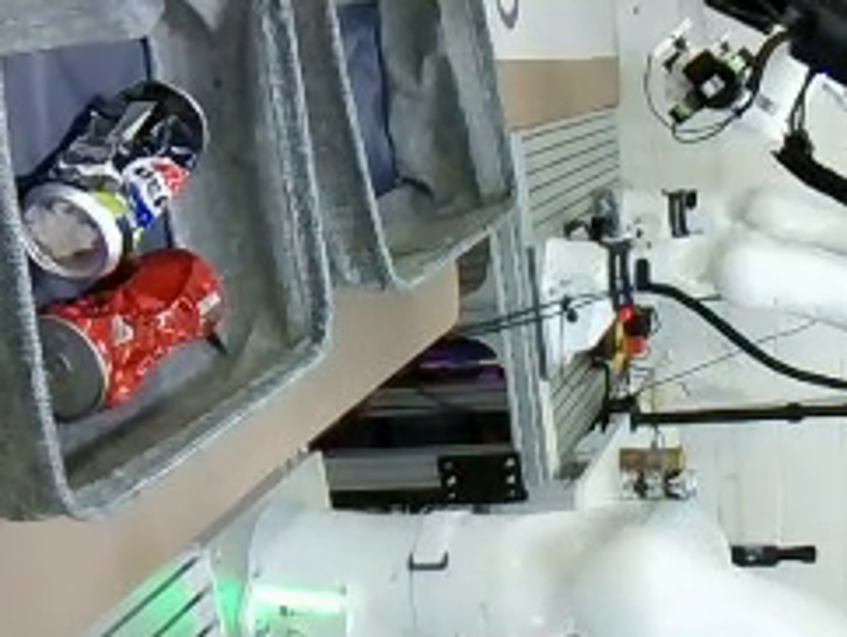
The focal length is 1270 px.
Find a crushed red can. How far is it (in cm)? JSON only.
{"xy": [124, 327], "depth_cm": 55.6}
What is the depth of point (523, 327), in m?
2.110
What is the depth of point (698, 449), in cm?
405.0
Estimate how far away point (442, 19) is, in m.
0.953
